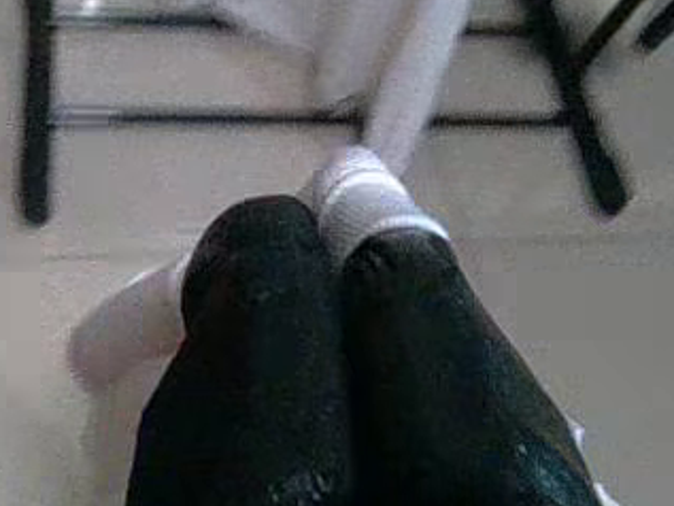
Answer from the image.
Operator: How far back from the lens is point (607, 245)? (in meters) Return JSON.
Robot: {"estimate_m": 1.049}
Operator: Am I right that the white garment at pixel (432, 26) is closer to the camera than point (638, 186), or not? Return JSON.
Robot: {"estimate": true}
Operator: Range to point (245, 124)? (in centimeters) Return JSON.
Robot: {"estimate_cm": 98.7}
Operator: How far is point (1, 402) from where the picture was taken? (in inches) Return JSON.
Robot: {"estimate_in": 32.1}
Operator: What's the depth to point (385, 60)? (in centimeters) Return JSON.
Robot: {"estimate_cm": 86.0}
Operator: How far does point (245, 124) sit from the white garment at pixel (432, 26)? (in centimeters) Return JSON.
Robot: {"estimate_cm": 28.5}
